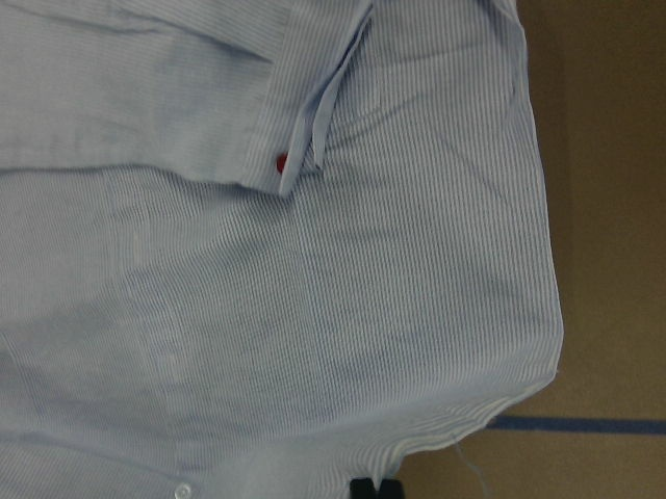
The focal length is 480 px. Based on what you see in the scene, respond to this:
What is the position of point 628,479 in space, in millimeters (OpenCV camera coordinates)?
(182, 144, 297)

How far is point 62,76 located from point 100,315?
0.156 meters

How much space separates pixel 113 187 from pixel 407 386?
0.223 m

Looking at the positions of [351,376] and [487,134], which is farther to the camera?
[351,376]

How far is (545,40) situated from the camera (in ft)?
0.816

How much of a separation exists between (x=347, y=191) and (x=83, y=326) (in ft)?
0.669

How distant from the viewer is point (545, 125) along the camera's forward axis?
0.848ft

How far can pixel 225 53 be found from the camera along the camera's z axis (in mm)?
278

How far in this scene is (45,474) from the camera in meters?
0.330

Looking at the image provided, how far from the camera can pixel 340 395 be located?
0.285 metres

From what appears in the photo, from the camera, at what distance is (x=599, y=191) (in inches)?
10.25

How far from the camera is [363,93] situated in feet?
0.872

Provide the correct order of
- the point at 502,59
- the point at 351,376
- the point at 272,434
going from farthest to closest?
the point at 272,434 → the point at 351,376 → the point at 502,59

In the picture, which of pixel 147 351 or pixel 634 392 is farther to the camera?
pixel 147 351

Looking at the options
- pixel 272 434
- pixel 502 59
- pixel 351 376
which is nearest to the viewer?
pixel 502 59

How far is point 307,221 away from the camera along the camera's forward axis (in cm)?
28.2

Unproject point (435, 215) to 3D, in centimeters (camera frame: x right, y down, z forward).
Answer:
(5.5, -1.8, 26.2)

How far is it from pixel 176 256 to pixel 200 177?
0.172 ft

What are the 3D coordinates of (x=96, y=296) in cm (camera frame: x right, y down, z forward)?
(-15.8, 3.2, 31.9)

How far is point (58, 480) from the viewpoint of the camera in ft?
1.080

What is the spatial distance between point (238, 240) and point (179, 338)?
79 mm

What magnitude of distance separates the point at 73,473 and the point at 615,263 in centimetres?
37.2
